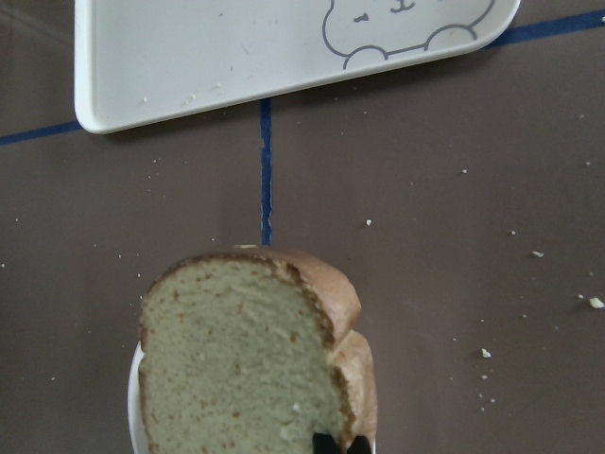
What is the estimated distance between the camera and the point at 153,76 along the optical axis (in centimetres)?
38.6

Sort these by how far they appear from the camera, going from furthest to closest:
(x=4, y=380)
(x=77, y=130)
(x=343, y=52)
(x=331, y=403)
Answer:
(x=4, y=380), (x=77, y=130), (x=343, y=52), (x=331, y=403)

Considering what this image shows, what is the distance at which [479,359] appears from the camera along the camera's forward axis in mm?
266

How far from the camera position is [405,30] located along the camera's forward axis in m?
0.293

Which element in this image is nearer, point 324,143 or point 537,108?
point 537,108

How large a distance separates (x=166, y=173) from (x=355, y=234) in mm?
178

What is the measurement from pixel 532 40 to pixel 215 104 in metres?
0.223

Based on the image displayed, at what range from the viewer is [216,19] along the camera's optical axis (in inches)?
14.15

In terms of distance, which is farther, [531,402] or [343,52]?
[343,52]

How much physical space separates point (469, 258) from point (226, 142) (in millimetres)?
203

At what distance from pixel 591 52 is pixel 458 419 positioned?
230mm

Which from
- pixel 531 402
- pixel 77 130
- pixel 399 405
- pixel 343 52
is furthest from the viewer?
pixel 77 130

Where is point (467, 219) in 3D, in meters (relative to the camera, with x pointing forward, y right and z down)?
(0.273, 0.102, -0.004)

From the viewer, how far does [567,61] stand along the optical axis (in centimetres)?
25.3

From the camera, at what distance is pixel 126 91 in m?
0.400

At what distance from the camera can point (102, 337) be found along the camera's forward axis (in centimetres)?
40.3

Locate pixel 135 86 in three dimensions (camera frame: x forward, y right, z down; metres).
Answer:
(0.395, -0.152, -0.126)

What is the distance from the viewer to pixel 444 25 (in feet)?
0.928

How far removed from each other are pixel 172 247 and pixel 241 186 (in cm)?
8.4

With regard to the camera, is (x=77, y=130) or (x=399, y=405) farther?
(x=77, y=130)

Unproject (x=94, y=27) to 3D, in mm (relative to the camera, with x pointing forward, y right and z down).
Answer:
(423, -203, -192)

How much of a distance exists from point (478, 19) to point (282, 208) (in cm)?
18.0

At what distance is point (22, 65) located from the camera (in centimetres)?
47.0
